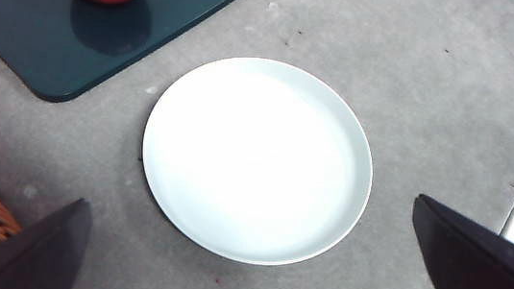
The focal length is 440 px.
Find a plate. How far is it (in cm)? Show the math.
Position in the image: (257, 154)
Opposite edges: (143, 161), (371, 161)
Apparent size = 371 − 143 = 228 px
Physical size ≈ 18.4 cm
Distance = focal length × physical size / apparent size = 440 × 18.4 / 228 = 35.5 cm
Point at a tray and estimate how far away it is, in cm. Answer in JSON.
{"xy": [64, 41], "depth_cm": 39.7}
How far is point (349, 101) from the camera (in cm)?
41.7
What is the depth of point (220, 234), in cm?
32.0
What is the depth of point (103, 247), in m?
0.306
